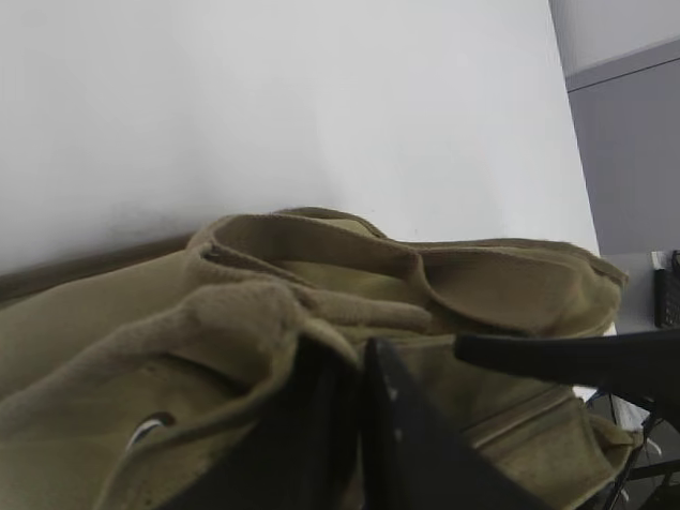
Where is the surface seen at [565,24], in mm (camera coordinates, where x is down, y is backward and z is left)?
(-283, -642, -277)

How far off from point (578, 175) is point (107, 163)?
21.71 inches

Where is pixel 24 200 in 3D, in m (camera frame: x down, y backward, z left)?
(-0.026, -0.250, 0.149)

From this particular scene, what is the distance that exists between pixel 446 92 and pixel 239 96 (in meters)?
0.220

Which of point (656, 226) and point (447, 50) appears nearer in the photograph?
point (447, 50)

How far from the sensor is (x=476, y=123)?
503mm

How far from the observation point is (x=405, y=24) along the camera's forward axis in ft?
1.455

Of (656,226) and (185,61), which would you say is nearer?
(185,61)

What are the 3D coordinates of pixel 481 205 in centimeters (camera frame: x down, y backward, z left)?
(-4.7, -50.0, -13.4)

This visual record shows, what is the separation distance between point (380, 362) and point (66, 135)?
230 mm

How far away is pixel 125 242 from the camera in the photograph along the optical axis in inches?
11.01

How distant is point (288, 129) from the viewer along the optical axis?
35.4cm

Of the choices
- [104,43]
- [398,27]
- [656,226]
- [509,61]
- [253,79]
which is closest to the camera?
[104,43]

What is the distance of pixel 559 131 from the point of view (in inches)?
24.20

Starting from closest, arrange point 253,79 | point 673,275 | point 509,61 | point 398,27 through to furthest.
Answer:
1. point 253,79
2. point 398,27
3. point 509,61
4. point 673,275

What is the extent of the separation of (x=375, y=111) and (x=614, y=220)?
0.681 metres

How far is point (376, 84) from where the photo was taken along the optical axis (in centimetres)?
41.5

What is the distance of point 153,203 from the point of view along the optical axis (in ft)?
0.954

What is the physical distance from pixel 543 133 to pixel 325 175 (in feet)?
1.085

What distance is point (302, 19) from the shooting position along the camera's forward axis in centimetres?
36.9

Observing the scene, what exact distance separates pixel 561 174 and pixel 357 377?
0.580m

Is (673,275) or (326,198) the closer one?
(326,198)

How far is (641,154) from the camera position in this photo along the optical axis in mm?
873
